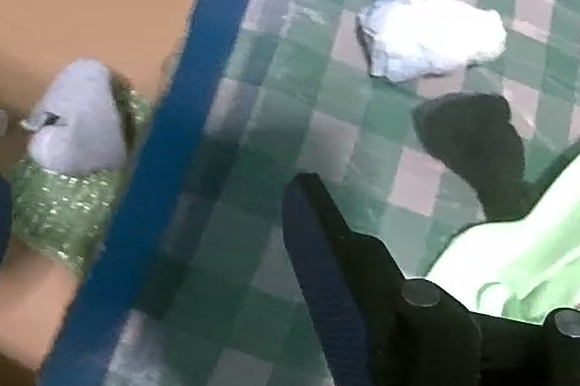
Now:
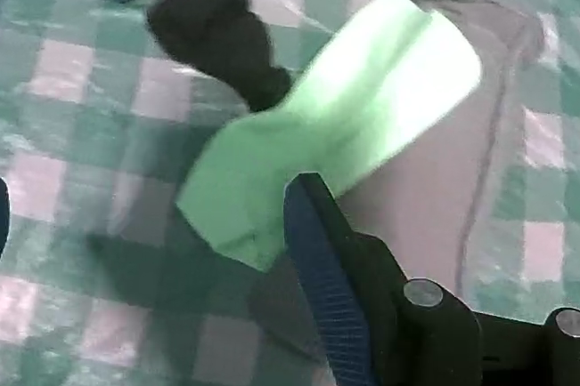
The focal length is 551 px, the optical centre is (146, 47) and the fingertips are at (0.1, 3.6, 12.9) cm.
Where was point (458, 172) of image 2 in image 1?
out of view
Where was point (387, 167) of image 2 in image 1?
out of view
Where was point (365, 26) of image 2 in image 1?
out of view
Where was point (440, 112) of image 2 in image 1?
out of view
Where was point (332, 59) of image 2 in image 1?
[566, 182]
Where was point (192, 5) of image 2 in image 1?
[470, 110]
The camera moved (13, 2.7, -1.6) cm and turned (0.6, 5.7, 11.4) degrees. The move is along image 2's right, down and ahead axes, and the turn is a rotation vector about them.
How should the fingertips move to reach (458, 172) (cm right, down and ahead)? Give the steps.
Same point in image 1: out of view, so can't triangulate
Depth by eye ≈ 23.4 cm
Right of the camera ≈ 15.3 cm
Down from the camera ≈ 6.1 cm
Offset = (right, down, depth) − fingertips = (15.3, 6.1, 23.4) − (0.1, 3.6, 12.9) = (15.2, 2.5, 10.5) cm
Would closing now pinch that exact spot? no
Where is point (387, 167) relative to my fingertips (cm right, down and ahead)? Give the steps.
Same point in image 1: out of view, so can't triangulate
Depth by eye ≈ 23.5 cm
Right of the camera ≈ 11.2 cm
Down from the camera ≈ 5.6 cm
Offset = (right, down, depth) − fingertips = (11.2, 5.6, 23.5) − (0.1, 3.6, 12.9) = (11.1, 2.0, 10.6) cm
Would closing now pinch that exact spot? no
